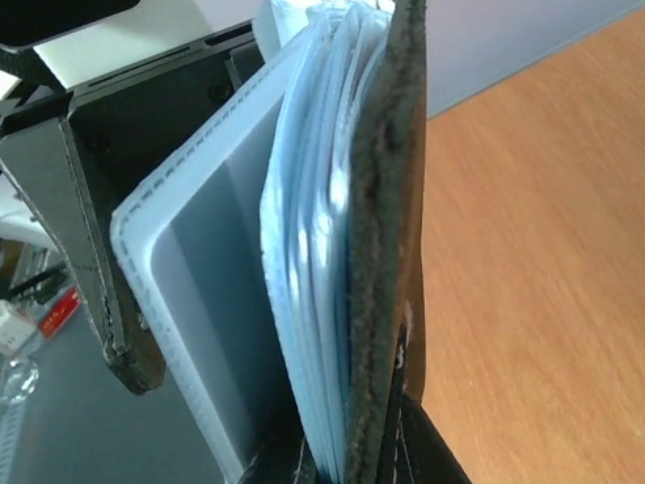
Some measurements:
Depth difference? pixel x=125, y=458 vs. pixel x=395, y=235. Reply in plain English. Pixel x=125, y=458 is more remote from the camera than pixel x=395, y=235 by 54.8 cm.
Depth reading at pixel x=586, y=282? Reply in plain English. The distance between the camera and pixel x=586, y=282 comes out to 46.2 cm.
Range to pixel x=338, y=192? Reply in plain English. Relative to the camera, pixel x=338, y=192 sits at a depth of 6.1 cm.
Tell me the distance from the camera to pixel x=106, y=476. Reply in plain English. Along the camera's viewing axis, pixel x=106, y=476 is 60.7 cm out.
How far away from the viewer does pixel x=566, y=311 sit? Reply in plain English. The camera is separated from pixel x=566, y=311 by 45.6 cm.
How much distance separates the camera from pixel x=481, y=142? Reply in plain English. The z-distance from the camera to pixel x=481, y=142 is 62.4 cm.
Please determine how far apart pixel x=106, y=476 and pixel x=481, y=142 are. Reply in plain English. Taking depth into account, pixel x=106, y=476 and pixel x=481, y=142 are 59.5 cm apart.
